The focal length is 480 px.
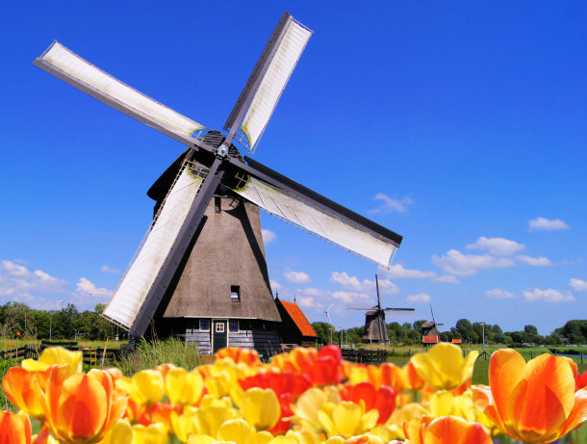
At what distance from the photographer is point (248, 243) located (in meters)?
17.2

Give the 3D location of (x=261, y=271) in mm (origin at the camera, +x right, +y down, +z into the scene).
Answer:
(-1175, 1789, 17531)

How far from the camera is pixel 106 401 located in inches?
33.8

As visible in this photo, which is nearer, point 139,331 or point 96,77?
point 139,331

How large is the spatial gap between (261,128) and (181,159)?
9.91ft

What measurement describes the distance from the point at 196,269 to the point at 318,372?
15.3 m

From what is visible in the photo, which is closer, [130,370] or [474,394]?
[474,394]

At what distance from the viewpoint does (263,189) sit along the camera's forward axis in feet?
52.6

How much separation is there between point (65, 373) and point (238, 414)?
0.34m

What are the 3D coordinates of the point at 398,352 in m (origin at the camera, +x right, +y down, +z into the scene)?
(6.31, 7.84, 28.80)

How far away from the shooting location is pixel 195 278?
16.3 meters

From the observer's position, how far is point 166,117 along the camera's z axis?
16.5m

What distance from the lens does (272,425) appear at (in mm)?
975

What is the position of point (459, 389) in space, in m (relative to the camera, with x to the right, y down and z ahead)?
(0.40, 0.40, 1.15)

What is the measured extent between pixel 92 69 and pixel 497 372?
18.0 meters

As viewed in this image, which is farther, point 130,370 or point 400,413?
point 130,370

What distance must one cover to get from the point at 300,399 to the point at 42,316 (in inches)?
2738

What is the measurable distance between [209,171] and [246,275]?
13.0ft

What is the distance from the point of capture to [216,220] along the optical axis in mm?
16812

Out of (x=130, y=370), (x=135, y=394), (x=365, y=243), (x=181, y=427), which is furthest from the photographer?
(x=365, y=243)

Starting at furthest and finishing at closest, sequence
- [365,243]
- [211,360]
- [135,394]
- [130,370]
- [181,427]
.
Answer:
[365,243] > [211,360] > [130,370] > [135,394] > [181,427]

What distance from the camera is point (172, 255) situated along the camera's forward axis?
1432 cm

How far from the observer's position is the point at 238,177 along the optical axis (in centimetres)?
1627
